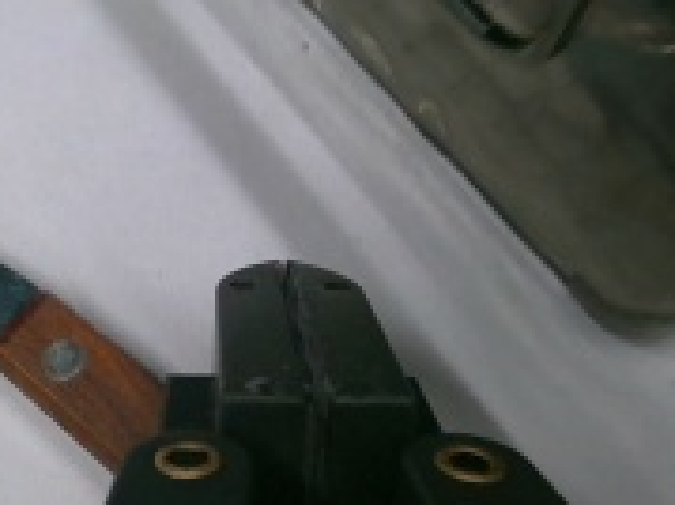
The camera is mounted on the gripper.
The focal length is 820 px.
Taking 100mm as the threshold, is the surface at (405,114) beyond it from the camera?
yes
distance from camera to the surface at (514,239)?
Approximately 130mm.
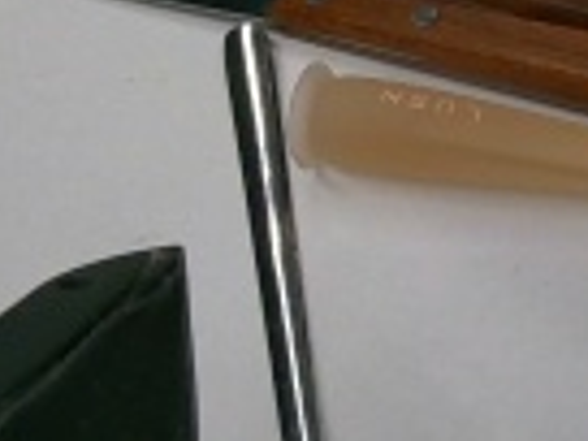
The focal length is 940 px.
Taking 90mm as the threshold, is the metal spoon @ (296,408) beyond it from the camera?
yes
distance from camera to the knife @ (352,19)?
Approximately 203mm.
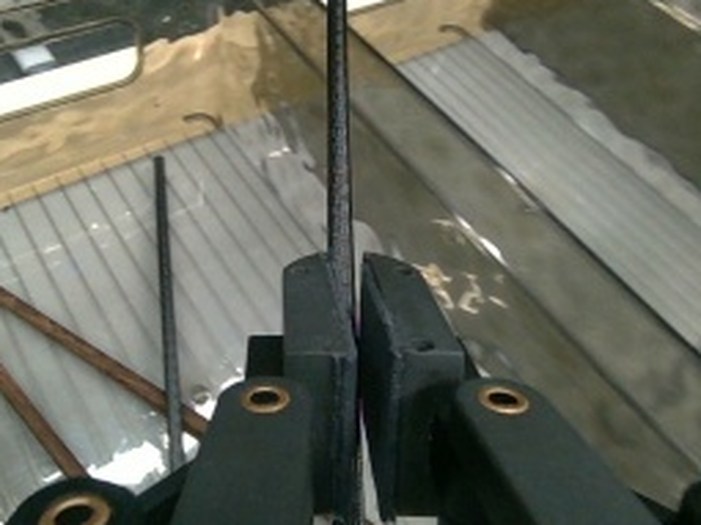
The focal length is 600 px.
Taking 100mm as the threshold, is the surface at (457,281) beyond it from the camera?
yes
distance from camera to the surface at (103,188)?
Approximately 241mm.
